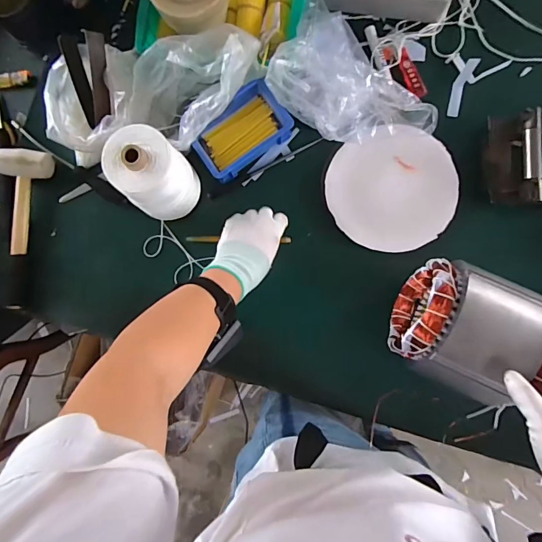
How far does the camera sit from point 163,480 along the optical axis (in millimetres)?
248

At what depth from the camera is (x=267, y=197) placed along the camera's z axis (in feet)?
2.125

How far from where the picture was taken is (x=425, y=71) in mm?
635

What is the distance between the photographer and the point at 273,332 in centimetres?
62.6

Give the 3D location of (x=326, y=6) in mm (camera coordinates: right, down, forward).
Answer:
(86, -417, 600)

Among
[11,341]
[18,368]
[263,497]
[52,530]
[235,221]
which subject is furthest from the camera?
[18,368]

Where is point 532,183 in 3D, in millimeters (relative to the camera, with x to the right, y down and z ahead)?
(380, -128, 579)

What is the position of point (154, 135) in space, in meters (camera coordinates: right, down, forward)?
(-0.150, -0.173, 0.485)

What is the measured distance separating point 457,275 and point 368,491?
28.3 centimetres

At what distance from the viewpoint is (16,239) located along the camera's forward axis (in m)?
0.637

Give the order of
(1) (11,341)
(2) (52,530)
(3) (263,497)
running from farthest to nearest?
(1) (11,341) → (3) (263,497) → (2) (52,530)

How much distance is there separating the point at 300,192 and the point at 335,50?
0.709 ft

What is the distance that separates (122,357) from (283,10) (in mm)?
552

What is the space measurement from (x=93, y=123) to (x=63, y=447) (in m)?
0.530

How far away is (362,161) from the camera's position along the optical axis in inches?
24.61

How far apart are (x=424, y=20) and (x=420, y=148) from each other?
212 millimetres

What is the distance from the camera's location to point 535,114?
574mm

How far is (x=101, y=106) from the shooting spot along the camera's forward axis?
58.9cm

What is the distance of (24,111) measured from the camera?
658 millimetres

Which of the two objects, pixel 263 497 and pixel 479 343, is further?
pixel 479 343

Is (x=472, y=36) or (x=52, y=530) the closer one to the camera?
(x=52, y=530)

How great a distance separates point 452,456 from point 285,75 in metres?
1.380

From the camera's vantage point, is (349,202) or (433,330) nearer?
(433,330)
